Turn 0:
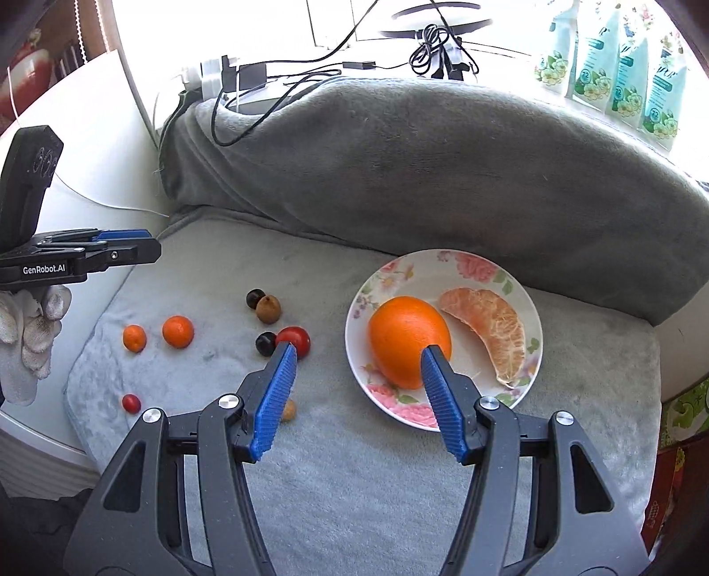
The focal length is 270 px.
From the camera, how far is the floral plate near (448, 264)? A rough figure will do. 27 cm.
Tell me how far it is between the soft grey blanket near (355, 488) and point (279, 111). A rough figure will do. 33 cm.
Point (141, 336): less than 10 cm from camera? No.
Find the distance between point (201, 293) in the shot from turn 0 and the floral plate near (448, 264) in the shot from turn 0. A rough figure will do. 31 cm.
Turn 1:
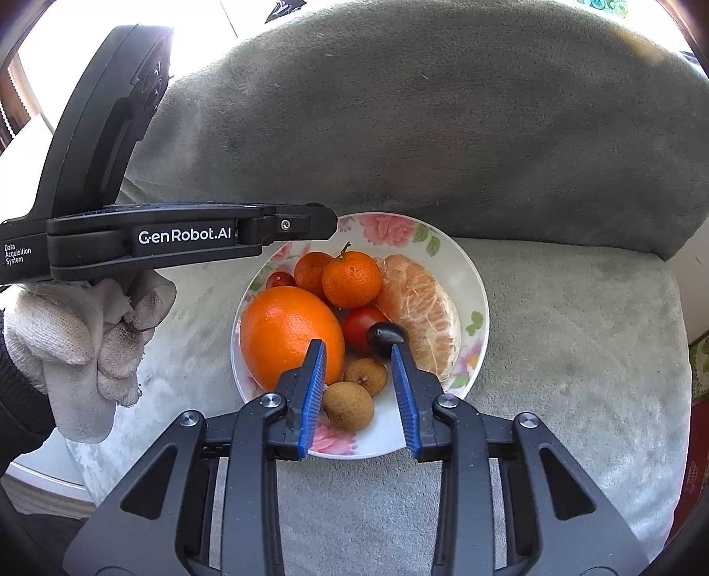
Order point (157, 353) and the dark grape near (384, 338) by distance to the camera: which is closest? The dark grape near (384, 338).
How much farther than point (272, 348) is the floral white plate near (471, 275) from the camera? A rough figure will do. 2 cm.
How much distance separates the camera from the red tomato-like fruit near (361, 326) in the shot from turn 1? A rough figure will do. 16 cm.
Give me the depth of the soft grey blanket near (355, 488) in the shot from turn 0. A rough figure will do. 17 cm.
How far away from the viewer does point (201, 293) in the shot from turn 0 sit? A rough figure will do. 33 cm.
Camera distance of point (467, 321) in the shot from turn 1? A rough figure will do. 15 cm.
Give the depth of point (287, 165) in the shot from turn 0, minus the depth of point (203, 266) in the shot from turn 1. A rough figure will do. -4 cm.
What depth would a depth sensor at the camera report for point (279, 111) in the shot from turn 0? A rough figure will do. 21 cm.
